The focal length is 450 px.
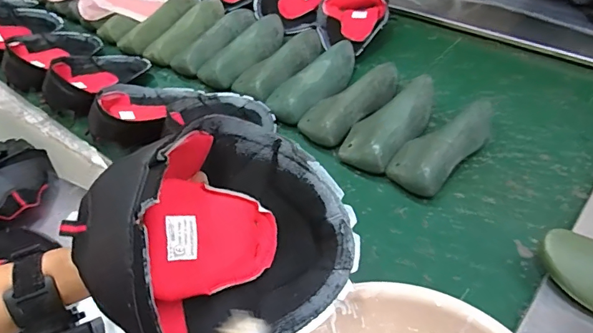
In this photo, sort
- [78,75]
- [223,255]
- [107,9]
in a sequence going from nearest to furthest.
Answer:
[223,255] < [78,75] < [107,9]

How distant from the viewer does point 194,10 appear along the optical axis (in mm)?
1150

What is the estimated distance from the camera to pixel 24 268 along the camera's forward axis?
338mm

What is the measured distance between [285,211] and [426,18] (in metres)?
0.929

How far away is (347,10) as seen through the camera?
1.168 meters

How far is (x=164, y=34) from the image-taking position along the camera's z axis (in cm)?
112.5

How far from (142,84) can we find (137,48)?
0.184 m

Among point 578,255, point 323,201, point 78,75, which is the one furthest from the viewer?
point 78,75

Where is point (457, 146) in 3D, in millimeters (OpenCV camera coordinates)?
(269, -33, 767)

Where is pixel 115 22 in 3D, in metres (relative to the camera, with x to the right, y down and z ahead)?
(-0.479, -0.379, 1.194)

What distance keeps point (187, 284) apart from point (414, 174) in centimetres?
49.8

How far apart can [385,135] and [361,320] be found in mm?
391

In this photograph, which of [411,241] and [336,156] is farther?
[336,156]

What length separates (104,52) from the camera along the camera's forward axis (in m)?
1.134

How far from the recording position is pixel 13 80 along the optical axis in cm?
103.2

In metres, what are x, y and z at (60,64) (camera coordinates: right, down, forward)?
(-0.545, -0.235, 1.038)

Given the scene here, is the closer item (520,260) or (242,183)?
(242,183)

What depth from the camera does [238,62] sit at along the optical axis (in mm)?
1018

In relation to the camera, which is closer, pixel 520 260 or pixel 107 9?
pixel 520 260

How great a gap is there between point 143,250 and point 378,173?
1.883 feet

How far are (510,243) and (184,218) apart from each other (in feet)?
1.752

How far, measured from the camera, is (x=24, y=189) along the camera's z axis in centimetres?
69.1

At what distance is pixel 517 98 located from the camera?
0.939 meters
